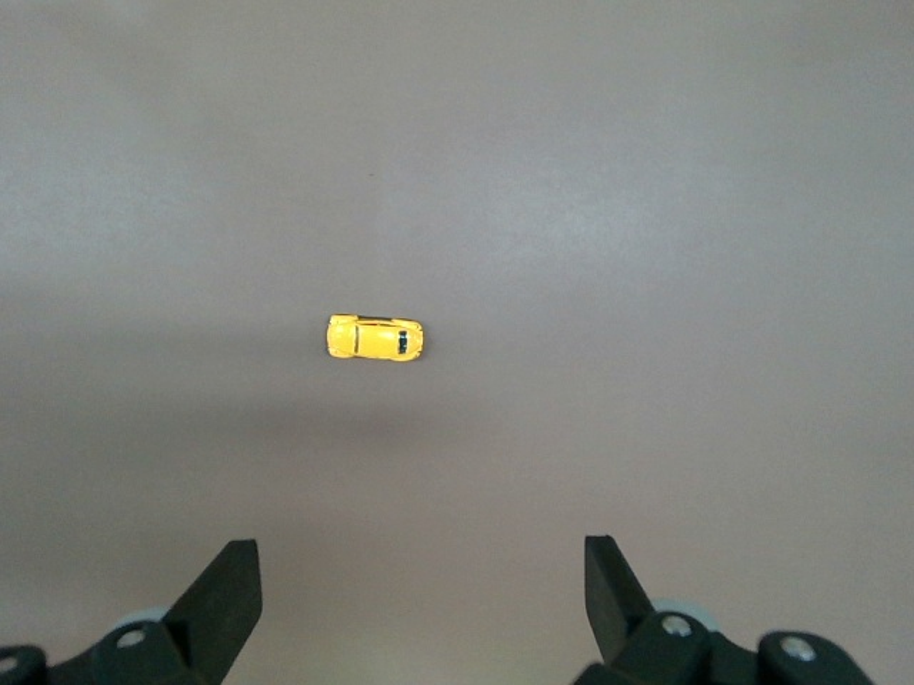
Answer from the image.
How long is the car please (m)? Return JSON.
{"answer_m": 0.10}
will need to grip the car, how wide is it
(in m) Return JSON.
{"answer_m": 0.04}
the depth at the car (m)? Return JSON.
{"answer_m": 0.58}
